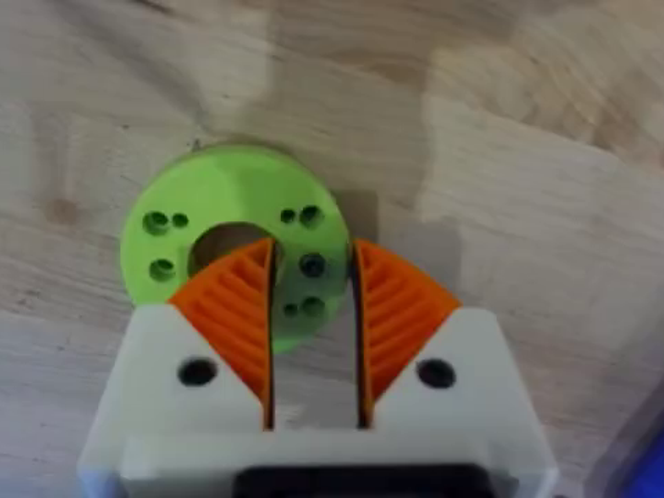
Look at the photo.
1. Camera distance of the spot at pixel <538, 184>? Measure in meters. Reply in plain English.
The depth is 0.238 metres.
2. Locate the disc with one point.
<166, 228>
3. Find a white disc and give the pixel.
I can't find the white disc in this picture.
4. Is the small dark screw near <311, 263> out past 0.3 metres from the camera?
No.
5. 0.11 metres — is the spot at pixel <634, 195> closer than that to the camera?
No.
